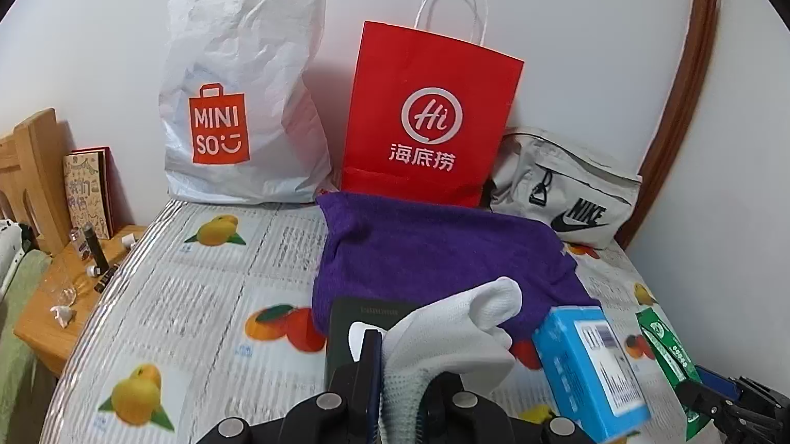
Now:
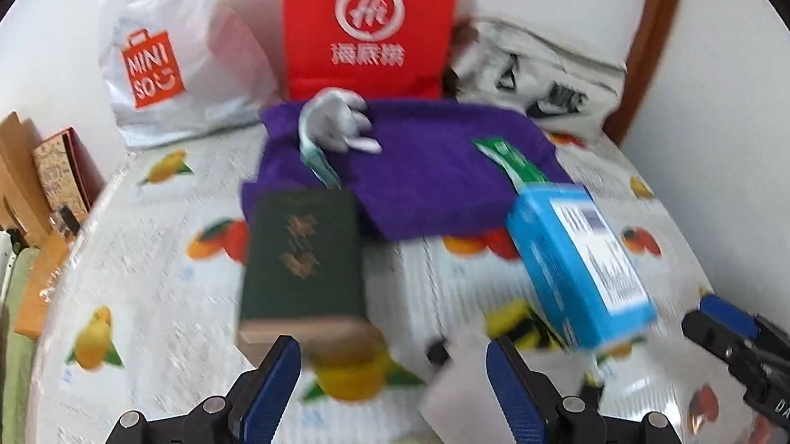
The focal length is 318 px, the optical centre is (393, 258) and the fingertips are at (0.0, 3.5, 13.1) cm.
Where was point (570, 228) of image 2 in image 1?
[588, 345]
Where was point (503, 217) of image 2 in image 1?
[531, 333]
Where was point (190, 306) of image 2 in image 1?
[249, 383]
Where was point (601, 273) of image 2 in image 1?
[609, 383]
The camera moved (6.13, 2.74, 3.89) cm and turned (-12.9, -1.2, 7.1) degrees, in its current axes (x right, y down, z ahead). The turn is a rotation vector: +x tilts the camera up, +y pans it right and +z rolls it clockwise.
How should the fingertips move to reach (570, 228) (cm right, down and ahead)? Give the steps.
In image 1: (588, 345)
Lens distortion: too large to triangulate
Depth by eye: about 24.3 cm
Right of the camera: about 15.3 cm
Down from the camera: about -2.6 cm
From the fingertips = (right, down, depth) - fingertips = (15.3, -2.6, 24.3) - (0.0, 3.5, 13.1) = (15.3, -6.1, 11.2) cm
Between the fingers? no
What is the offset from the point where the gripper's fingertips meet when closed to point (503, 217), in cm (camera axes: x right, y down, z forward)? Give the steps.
In image 1: (531, 333)
Lens distortion: too large to triangulate
Depth by eye: about 29.9 cm
Right of the camera: about 10.8 cm
Down from the camera: about -4.0 cm
From the fingertips = (right, down, depth) - fingertips = (10.8, -4.0, 29.9) - (0.0, 3.5, 13.1) = (10.8, -7.5, 16.8) cm
Between the fingers? no
